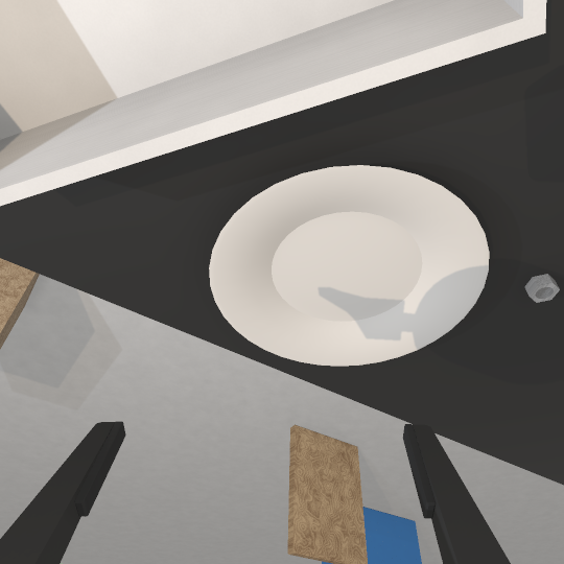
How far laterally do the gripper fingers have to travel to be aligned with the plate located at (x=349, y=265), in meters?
Right: 0.039 m.

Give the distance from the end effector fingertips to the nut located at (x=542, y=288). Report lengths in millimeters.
235 mm.

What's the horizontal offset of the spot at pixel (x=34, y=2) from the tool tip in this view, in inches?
Left: 3.7 in.

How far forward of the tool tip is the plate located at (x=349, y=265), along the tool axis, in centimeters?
15.1 cm.

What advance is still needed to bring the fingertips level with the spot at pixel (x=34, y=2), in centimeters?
10.5 cm.

